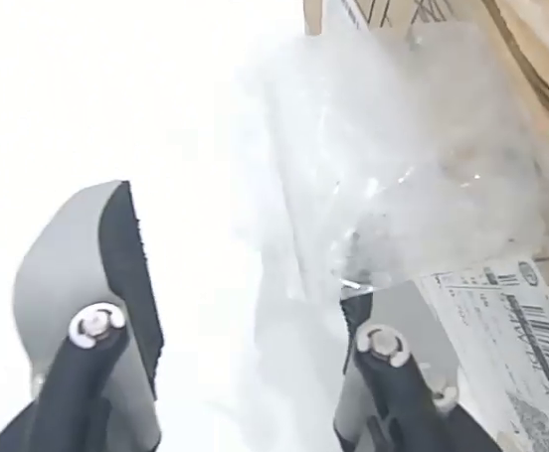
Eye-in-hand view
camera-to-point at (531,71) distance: 8.8 centimetres
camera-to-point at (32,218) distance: 26.1 centimetres
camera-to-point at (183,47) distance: 26.6 centimetres
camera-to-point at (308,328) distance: 24.7 centimetres
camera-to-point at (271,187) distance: 25.6 centimetres
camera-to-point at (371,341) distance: 9.0 centimetres
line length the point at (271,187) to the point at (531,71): 17.5 centimetres
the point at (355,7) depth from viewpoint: 16.0 centimetres
